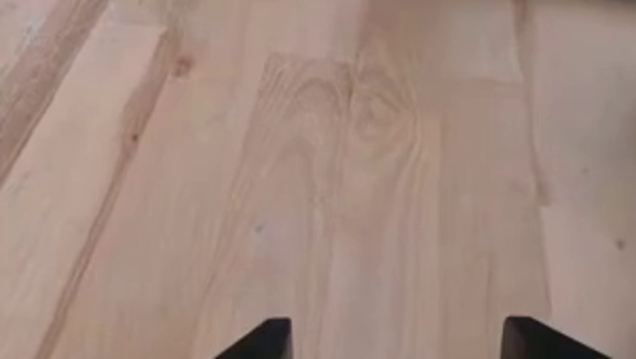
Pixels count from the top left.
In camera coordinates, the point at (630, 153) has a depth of 35.2 centimetres.
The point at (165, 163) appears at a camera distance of 30.8 centimetres.
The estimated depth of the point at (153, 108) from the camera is 33.1 centimetres.
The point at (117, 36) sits 36.6 centimetres from the camera.
